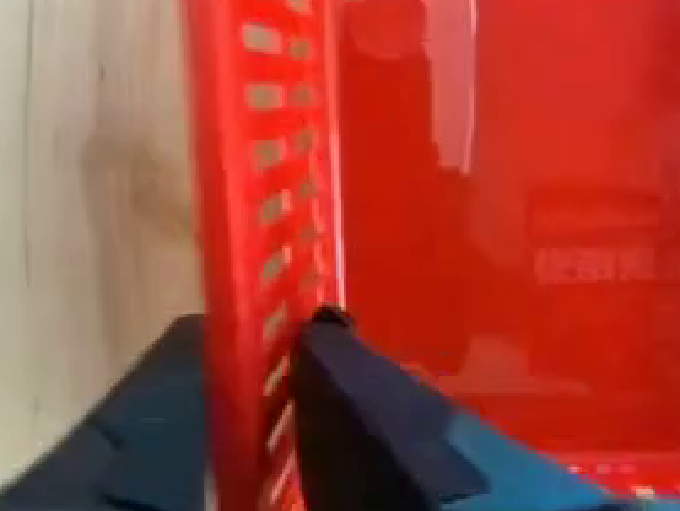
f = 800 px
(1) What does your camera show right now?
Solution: A close-up, slightly blurry view of dark gripper fingers on either side of the slotted wall of a shiny red plastic basket, with a pale wooden surface beside it.
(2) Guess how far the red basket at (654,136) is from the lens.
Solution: 13.9 cm
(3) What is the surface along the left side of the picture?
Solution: A pale wooden surface, likely a tabletop
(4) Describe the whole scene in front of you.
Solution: A glossy red plastic basket with rows of small openings in its side wall fills most of the view, and its smooth inside looks empty where it can be seen. Dark gripper fingers with some blue areas reach in from the bottom, one on each side of the basket's wall. On the left is a light-coloured wooden surface.
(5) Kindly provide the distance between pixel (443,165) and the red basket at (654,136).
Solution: 3.3 cm
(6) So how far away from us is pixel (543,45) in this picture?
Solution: 13.6 cm
